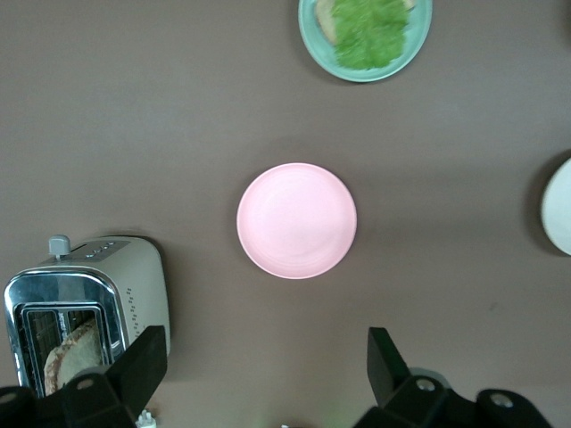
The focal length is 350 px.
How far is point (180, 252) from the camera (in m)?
0.613
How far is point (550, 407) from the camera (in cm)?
69.0
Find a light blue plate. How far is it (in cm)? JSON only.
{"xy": [319, 48], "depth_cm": 53.5}
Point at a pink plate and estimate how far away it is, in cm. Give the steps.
Pixel: (296, 222)
Edges: (237, 221), (356, 221)
Size in pixels = 356 − 237 = 119 px
Physical size ≈ 20.1 cm
Depth = focal length × physical size ÷ size in pixels = 350 × 20.1 ÷ 119 = 59.1 cm
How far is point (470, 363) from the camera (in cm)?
66.7
